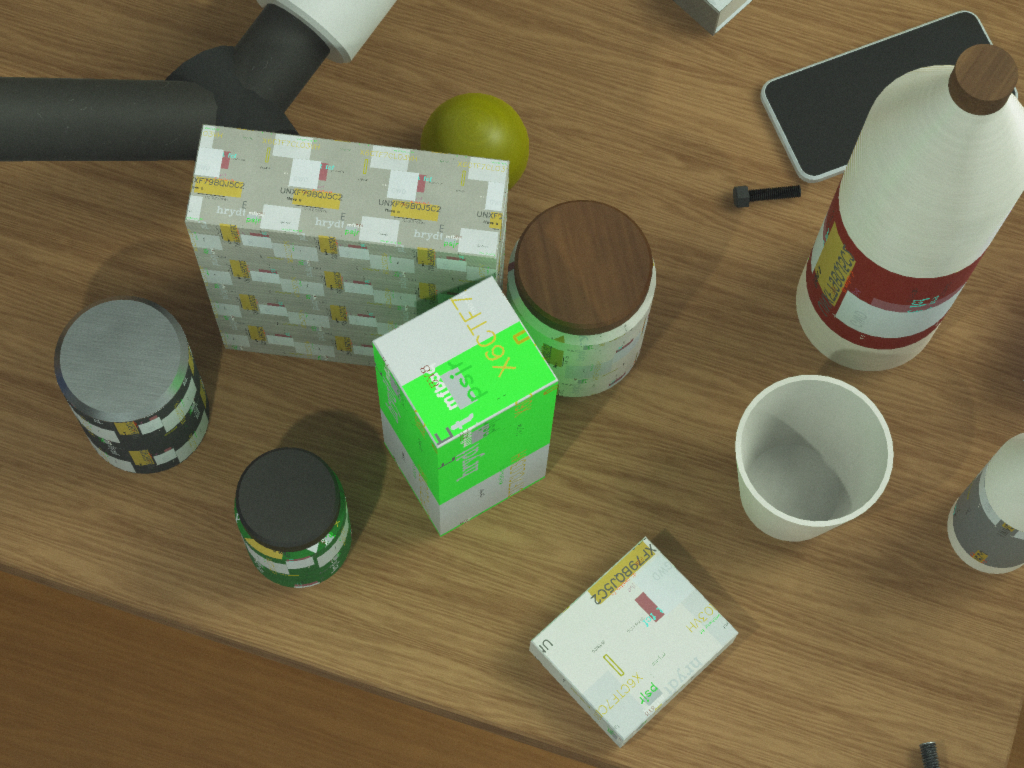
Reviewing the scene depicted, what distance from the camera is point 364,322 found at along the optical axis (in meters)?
1.202

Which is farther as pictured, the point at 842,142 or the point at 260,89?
the point at 842,142

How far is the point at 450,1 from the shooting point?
1.355 meters

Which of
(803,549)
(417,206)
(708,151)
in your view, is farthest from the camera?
(708,151)

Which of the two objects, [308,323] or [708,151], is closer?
[308,323]

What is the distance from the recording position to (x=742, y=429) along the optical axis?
117.8 centimetres

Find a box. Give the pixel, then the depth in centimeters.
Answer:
(465, 404), 107.6 centimeters

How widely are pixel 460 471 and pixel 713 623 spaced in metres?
0.180

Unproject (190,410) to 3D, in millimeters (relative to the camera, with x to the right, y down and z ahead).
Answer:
(-183, 15, 1199)

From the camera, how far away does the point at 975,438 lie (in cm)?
126.9

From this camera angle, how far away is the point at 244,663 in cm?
205.3

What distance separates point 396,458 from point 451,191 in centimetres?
20.9

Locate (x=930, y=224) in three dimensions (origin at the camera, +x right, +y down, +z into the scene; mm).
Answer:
(212, -81, 1068)

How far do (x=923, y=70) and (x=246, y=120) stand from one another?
389 millimetres

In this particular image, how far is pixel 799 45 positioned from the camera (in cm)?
135.1

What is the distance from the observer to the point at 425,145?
127.1 cm

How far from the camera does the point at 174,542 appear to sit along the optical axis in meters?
1.238

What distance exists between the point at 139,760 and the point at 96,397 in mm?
950
